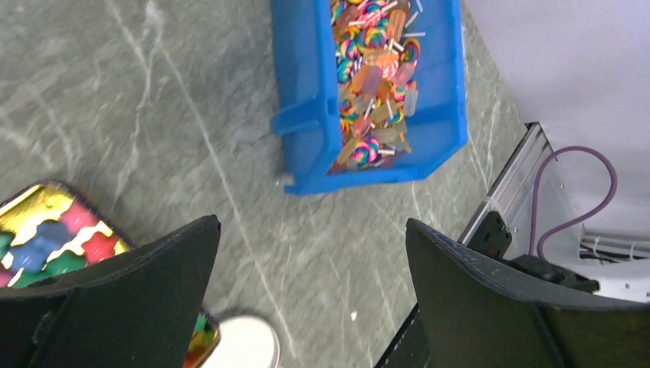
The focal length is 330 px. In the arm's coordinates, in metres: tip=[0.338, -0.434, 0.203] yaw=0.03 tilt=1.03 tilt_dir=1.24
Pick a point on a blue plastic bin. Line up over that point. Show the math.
Blue plastic bin: at (305, 120)
Where the gripper would land: (218, 212)
Error right in the image ≈ 0.045 m
Error up in the image ≈ 0.074 m
Image right, in the arm's axes = (cos(yaw), sin(yaw)) = (cos(0.03), sin(0.03)) = (1.000, 0.030)
Image up, in the arm's axes = (-sin(yaw), cos(yaw)) = (-0.030, 1.000)
Move = error right · image right + error up · image up = 0.045 · (1.000, 0.030) + 0.074 · (-0.030, 1.000) = (0.043, 0.075) m
Target = tip + move = (0.338, -0.434) + (0.043, 0.075) = (0.381, -0.359) m
Length of the move = √(0.043² + 0.075²) = 0.086 m
Lined up to begin with (within 0.02 m)? 0.086 ≥ 0.02, so no
